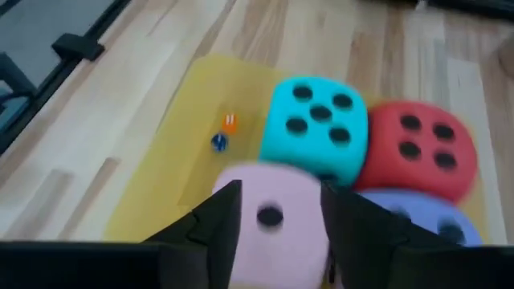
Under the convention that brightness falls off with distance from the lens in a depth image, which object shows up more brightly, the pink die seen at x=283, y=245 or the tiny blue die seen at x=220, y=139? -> the pink die
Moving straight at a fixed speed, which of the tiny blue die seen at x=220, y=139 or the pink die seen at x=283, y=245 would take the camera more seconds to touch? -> the tiny blue die
